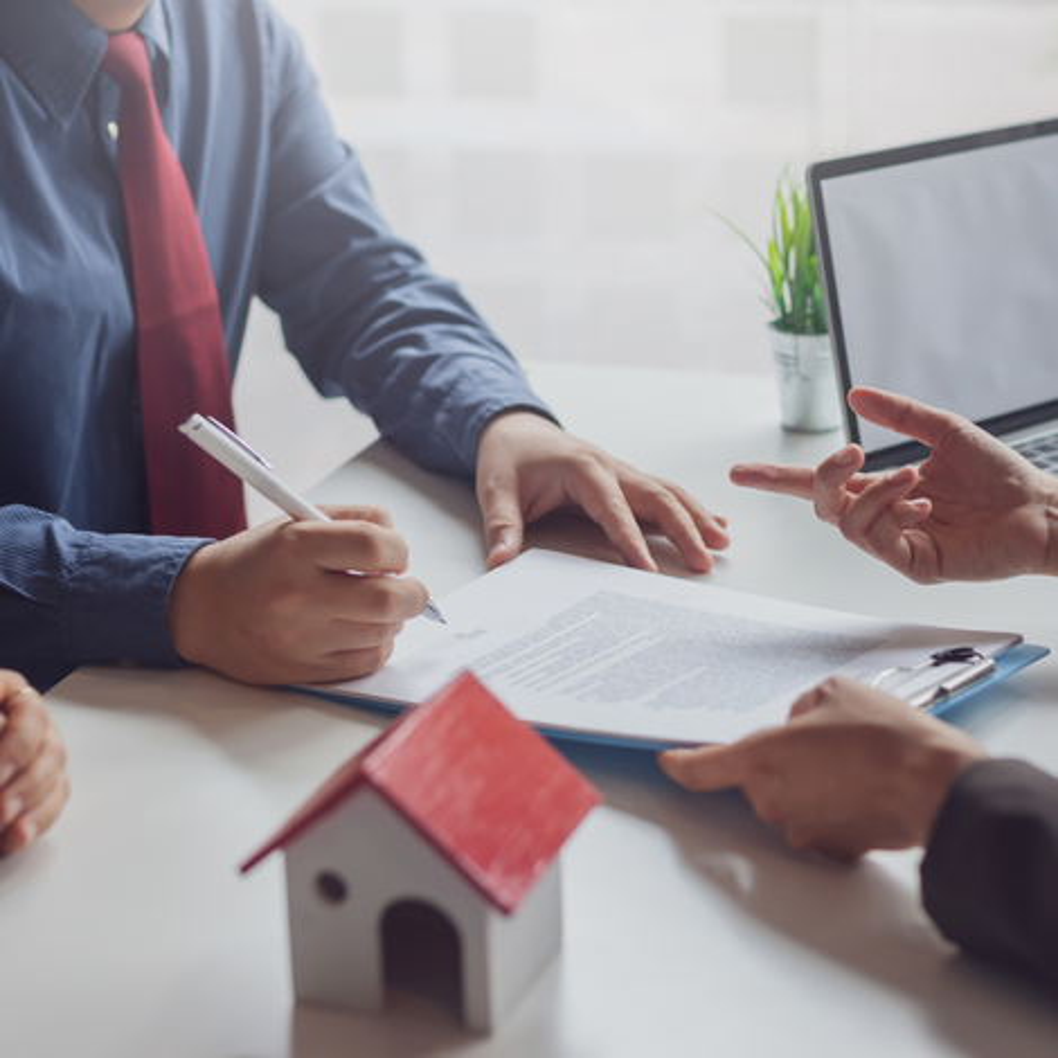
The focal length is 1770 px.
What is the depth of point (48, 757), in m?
0.698
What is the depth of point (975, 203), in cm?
106.1
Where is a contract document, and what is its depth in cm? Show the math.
Pixel: (644, 653)
Edge pixels: (307, 687), (1009, 647)
Size in the image = sqrt((1009 - 307)^2 + (687 - 647)^2) = 703 px
Actual size ≈ 31.3 cm
Depth = focal length * actual size / size in the image = 1770 * 31.3 / 703 = 78.8 cm
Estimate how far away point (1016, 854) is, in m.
0.617
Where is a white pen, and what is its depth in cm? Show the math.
Pixel: (259, 476)
Edge pixels: (187, 419), (444, 622)
Size in the image = sqrt((444 - 187)^2 + (622 - 419)^2) = 328 px
Actual size ≈ 13.9 cm
Depth = focal length * actual size / size in the image = 1770 * 13.9 / 328 = 75.0 cm
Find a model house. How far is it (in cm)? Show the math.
Pixel: (433, 858)
Edge pixels: (316, 1002), (532, 732)
Size in the image = sqrt((532 - 316)^2 + (1002 - 732)^2) = 346 px
Actual size ≈ 11.7 cm
Depth = focal length * actual size / size in the image = 1770 * 11.7 / 346 = 59.9 cm
